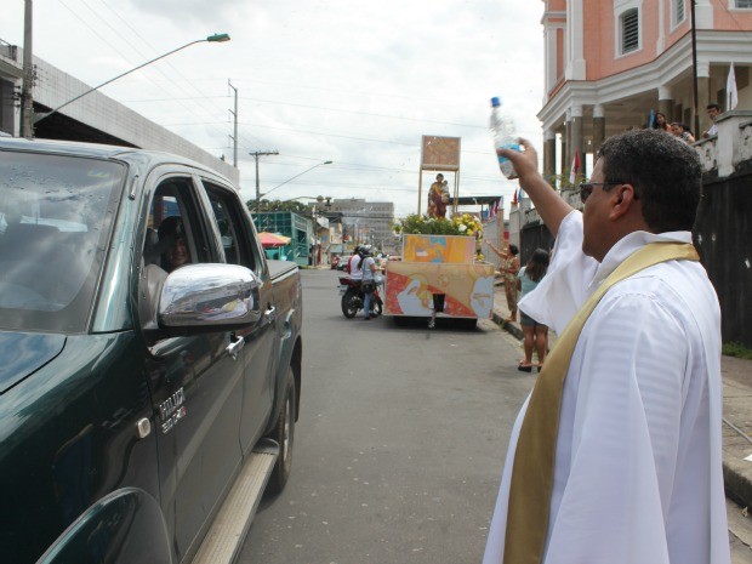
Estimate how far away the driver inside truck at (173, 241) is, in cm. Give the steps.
Edge pixels: (170, 216), (175, 269)
Physical size ≈ 23.4 cm
Apparent size = √((175 − 170)² + (269 − 216)²) = 53 px
Focal length ≈ 700 px
Distance from the camera = focal length × physical size ÷ apparent size = 700 × 23.4 ÷ 53 = 309.1 cm
